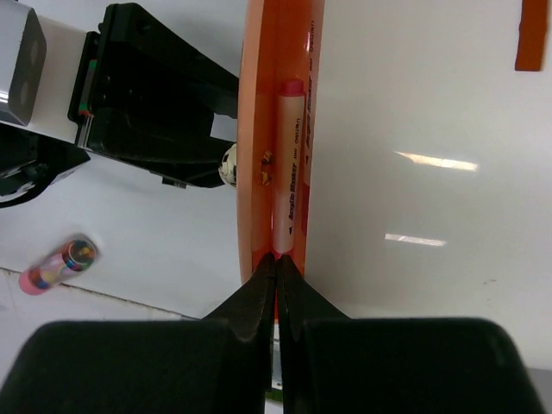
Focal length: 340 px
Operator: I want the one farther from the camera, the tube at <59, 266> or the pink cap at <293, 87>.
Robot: tube
